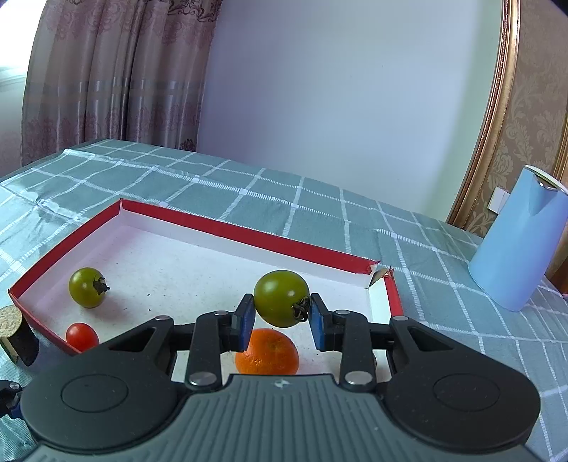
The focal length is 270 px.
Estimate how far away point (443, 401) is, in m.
0.04
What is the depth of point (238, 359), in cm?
16.4
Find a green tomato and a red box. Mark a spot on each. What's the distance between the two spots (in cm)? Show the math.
Green tomato: at (281, 297), depth: about 12.9 cm
Red box: at (213, 233), depth: about 28.5 cm
Difference in the image plane: about 8.1 cm
Depth difference = 28.5 - 12.9 = 15.6 cm
Straight-line distance = sqrt(difference in the image plane^2 + depth difference^2) = sqrt(8.1^2 + 15.6^2) = 17.6 cm
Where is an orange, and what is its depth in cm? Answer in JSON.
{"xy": [267, 353], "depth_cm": 16.1}
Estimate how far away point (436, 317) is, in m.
0.27
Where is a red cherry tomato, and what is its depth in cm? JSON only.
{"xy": [82, 336], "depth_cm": 13.5}
